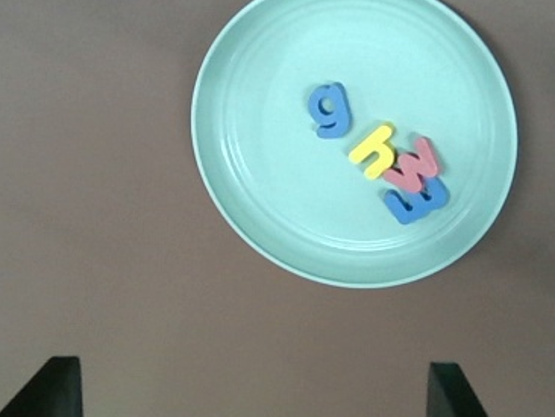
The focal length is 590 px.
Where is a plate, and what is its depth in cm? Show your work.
Pixel: (414, 70)
Edge pixels: (193, 131), (516, 131)
Size in the image = 516 - 193 = 323 px
Actual size ≈ 19.8 cm
Distance from the camera = focal length × actual size / size in the image = 590 × 19.8 / 323 = 36.2 cm
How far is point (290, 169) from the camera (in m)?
0.400
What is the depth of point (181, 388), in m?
0.516
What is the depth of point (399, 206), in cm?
37.8
